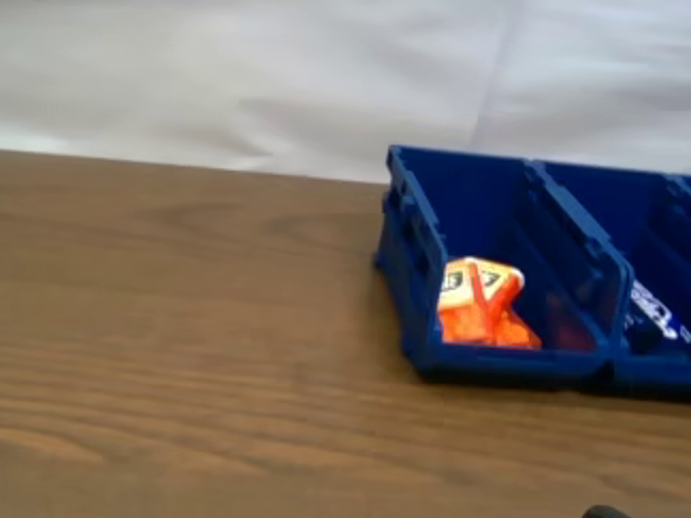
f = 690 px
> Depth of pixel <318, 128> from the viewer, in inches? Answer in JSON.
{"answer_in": 23.6}
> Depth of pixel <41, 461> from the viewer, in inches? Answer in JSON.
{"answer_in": 11.5}
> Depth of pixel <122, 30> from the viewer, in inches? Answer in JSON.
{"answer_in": 21.2}
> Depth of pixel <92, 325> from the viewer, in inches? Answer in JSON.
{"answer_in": 15.1}
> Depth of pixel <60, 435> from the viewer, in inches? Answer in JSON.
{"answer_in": 12.1}
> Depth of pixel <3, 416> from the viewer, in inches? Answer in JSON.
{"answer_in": 12.2}
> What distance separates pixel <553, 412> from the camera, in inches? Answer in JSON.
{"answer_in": 15.7}
